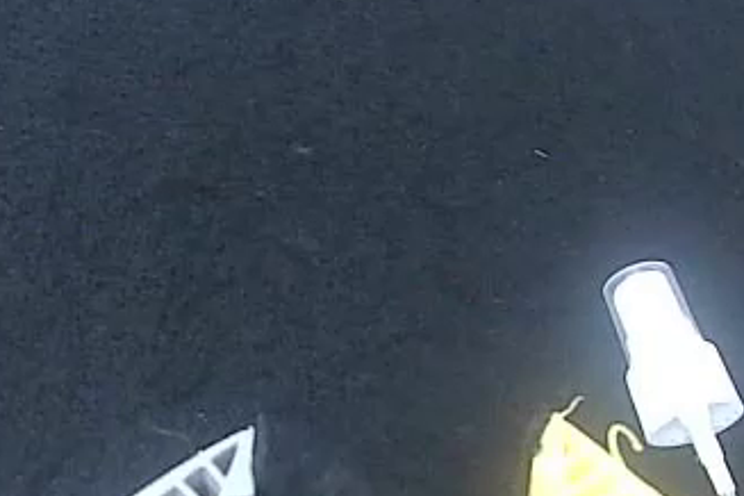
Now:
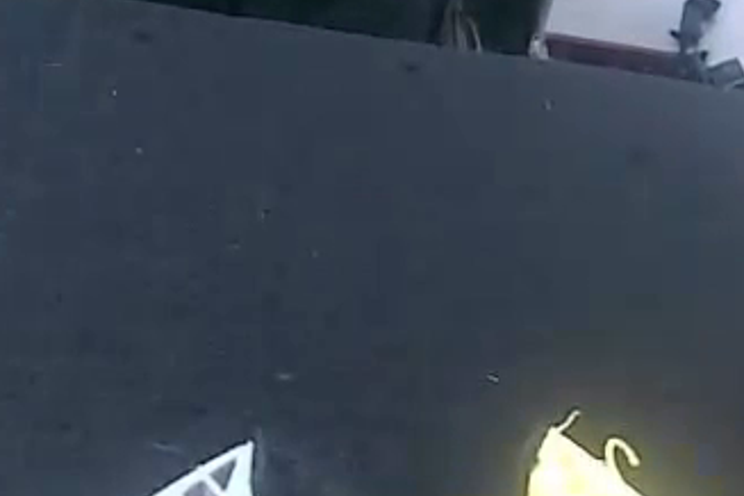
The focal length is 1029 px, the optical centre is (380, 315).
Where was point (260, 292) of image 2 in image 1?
[275, 42]
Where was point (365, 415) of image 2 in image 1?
[392, 197]
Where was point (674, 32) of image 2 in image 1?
out of view
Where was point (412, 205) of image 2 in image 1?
out of view
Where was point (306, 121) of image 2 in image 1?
out of view
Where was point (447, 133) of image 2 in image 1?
out of view
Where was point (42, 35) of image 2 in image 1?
out of view
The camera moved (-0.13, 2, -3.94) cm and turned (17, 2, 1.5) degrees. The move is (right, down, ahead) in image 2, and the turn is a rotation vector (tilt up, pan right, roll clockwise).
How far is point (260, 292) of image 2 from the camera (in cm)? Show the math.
In image 1: (275, 42)
Lens distortion: small
Without the rotation = (275, 42) rotated by (-17, -2, -1.5) degrees = (239, 356)
Parallax in y = 356 - 292 = 64 px
Pixels from centre = 356 - 315 = 41 px
Depth = (focal length × move down - pixels from centre × move ahead) / parallax = (1029 × 2 - 41 × (-3.94)) / 64 = (2058 - (-161.54)) / 64 = 2219.54 / 64 = 34.7 cm
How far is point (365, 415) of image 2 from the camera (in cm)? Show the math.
In image 1: (392, 197)
Lens distortion: small
Without the rotation = (392, 197) rotated by (-17, -2, -1.5) degrees = (357, 505)
Parallax in y = 505 - 415 = 90 px
Pixels from centre = 505 - 315 = 190 px
Depth = (focal length × move down - pixels from centre × move ahead) / parallax = (1029 × 2 - 190 × (-3.94)) / 90 = (2058 - (-748.6)) / 90 = 2806.6 / 90 = 31.2 cm
